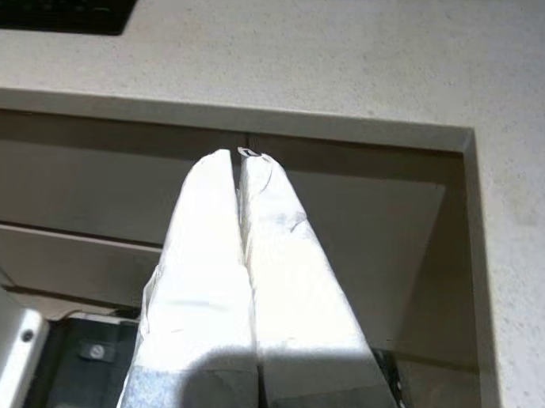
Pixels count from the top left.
As seen in the photo, which lies farther from the camera: point <419, 111> or point <392, 1>? Tell me briefly.
Point <392, 1>.
Please tell me the depth of point <401, 58> as seen from the camera. Roughly is fine. Tell me briefly.
It's about 23 inches away.
I'd like the distance from the camera to point <418, 41>. Roughly is fine. Tell me briefly.
Point <418, 41> sits about 23 inches away.
Of point <524, 175> and point <238, 31>, which has the smaller depth? Tell me briefly.
It looks like point <524, 175> is nearer.
What is the distance between the camera and point <138, 111>? Roughly is fine. Tell me briefly.
22 inches from the camera.
Taking depth into account, what's the distance between point <401, 58> and point <419, 111>? Roughly is fine. Tell me briefly.
3 inches or so.
What's the 3D distance point <138, 111> to point <418, 41>? Roughly is fine. Tell me briefly.
Best guess: 13 inches.
